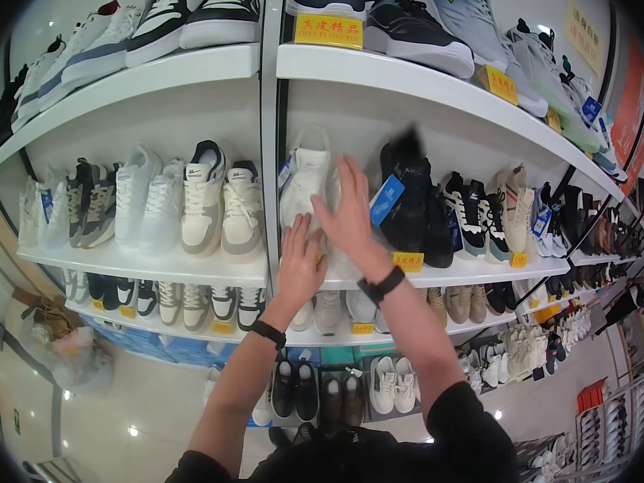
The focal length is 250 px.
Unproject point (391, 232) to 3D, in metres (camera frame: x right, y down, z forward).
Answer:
(0.147, -0.019, 0.511)

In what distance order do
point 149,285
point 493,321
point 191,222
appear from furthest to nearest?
point 493,321 > point 149,285 > point 191,222

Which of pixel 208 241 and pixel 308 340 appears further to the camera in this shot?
pixel 308 340

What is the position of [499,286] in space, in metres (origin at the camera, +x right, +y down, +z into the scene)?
(0.827, 0.209, 0.916)

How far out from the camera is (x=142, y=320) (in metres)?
0.716

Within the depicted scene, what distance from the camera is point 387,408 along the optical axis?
839mm

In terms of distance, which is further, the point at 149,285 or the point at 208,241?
the point at 149,285

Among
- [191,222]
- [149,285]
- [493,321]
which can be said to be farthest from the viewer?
[493,321]

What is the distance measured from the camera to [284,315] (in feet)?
1.397

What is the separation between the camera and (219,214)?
50.7 centimetres

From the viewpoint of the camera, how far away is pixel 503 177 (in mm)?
601

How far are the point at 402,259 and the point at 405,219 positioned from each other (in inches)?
3.37

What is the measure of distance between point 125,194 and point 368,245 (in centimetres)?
54.5

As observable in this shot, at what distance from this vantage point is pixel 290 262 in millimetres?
447

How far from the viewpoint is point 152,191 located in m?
0.473

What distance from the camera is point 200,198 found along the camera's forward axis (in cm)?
45.0

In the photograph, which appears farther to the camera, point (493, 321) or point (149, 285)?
point (493, 321)

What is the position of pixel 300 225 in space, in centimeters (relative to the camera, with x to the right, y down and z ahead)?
(-4.0, -3.0, 45.5)

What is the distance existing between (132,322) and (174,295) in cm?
27.6

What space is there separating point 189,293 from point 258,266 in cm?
41.3

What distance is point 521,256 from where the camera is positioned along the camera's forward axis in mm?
552

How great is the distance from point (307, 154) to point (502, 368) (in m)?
1.353

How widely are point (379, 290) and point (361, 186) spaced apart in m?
0.167
